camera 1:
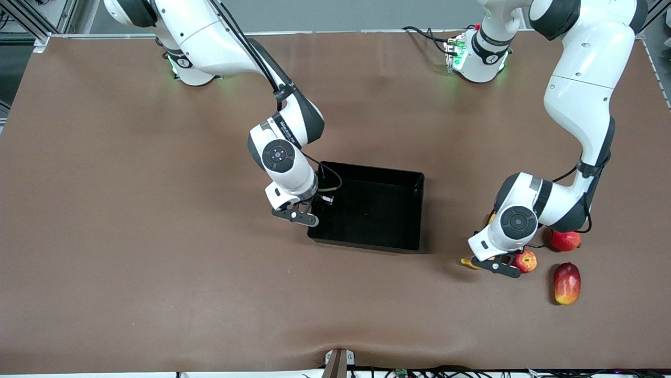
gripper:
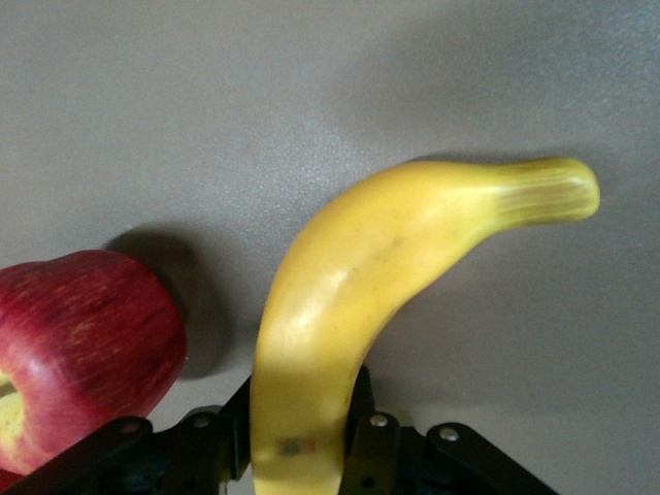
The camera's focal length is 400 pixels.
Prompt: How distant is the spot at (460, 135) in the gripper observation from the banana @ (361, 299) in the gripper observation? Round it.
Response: 2 inches

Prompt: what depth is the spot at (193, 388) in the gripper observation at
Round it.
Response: 7 inches

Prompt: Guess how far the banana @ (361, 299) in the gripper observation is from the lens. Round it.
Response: 4 inches

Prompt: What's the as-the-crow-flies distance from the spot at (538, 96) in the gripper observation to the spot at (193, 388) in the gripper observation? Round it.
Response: 7 inches

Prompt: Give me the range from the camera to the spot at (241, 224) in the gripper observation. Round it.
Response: 6 inches

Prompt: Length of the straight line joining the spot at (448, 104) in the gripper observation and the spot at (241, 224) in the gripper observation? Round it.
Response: 3 inches

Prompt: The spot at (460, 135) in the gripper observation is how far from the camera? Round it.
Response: 5 inches

